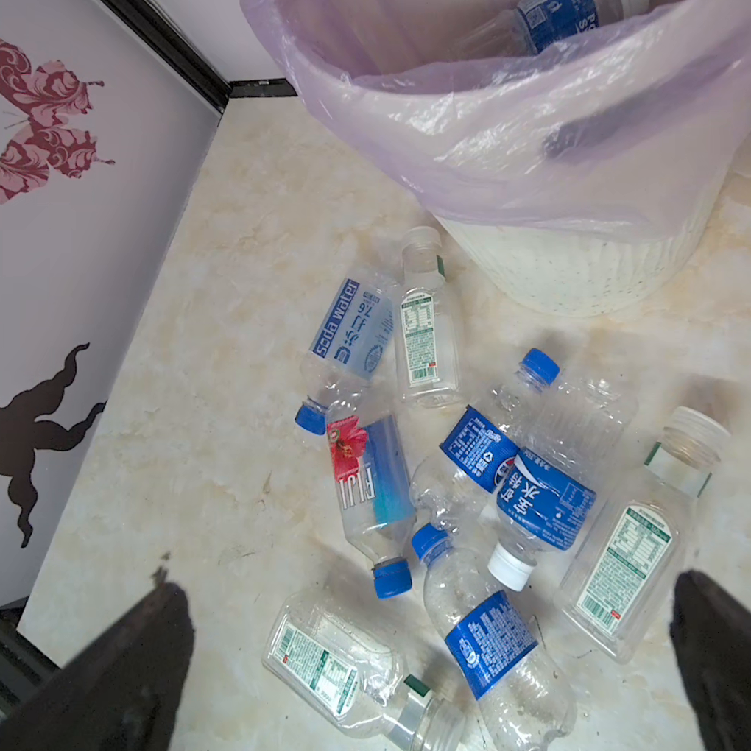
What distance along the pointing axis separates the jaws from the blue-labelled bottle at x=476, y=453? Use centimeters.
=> 23.9cm
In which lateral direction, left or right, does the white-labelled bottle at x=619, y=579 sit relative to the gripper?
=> right
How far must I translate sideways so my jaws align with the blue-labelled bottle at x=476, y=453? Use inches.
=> right 1.6in
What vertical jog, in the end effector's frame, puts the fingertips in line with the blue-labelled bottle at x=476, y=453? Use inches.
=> down 6.9in
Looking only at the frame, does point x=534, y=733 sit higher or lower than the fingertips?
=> lower
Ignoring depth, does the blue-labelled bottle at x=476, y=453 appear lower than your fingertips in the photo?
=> no
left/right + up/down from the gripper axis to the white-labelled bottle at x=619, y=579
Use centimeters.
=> right 12.7cm, then down 20.0cm
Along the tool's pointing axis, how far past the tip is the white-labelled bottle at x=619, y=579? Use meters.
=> 0.155m
